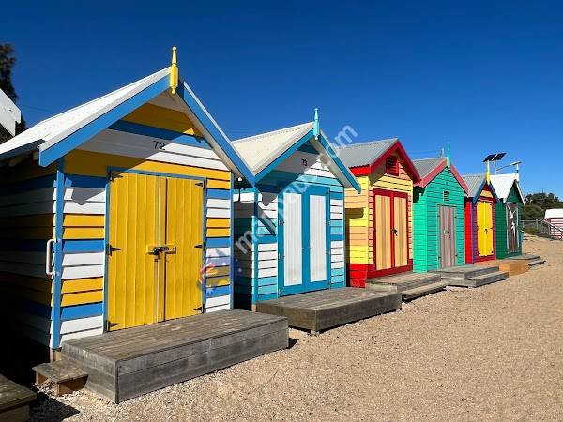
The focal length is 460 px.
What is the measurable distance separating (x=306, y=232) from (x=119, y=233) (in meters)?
4.23

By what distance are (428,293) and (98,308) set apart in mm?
8323

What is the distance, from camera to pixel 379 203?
1162 cm

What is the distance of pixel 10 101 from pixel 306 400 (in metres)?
4.29

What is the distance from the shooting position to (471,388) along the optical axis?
4.98m

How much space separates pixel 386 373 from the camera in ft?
18.1

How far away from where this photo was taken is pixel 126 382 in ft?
14.3

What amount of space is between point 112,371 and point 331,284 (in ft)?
19.4

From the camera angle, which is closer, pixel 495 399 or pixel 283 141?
pixel 495 399

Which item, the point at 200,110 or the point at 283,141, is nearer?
the point at 200,110

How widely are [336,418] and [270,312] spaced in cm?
353

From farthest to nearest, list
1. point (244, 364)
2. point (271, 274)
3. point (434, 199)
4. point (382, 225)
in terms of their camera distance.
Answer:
point (434, 199) > point (382, 225) > point (271, 274) > point (244, 364)

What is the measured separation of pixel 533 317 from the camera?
344 inches

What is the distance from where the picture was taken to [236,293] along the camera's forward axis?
27.5 feet

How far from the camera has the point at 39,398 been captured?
4430 millimetres

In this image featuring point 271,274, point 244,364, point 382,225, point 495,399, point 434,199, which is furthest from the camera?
point 434,199

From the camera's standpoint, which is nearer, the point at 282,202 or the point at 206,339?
the point at 206,339

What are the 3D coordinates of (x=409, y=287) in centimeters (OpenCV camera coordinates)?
(301, 180, 1079)

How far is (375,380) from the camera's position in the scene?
5.29 metres

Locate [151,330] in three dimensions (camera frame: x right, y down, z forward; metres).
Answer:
(-1.57, 1.45, 5.55)

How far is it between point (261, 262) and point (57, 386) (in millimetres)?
4237

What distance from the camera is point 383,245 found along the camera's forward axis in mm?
11742

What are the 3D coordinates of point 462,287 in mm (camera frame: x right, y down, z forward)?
(5076, 2149, 12891)
